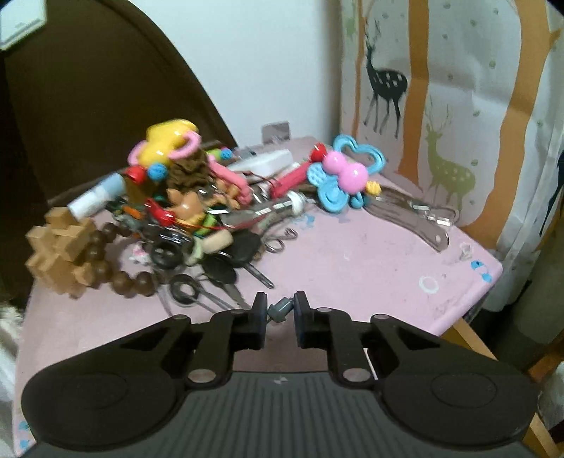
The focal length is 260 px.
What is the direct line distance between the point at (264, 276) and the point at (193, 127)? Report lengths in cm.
roughly 15.2 centimetres

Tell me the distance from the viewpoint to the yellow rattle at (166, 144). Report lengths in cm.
roughly 21.5 centimetres

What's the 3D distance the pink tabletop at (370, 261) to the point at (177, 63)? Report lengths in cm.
roughly 34.5 centimetres

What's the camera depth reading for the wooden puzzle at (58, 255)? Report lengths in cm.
roughly 16.2 centimetres

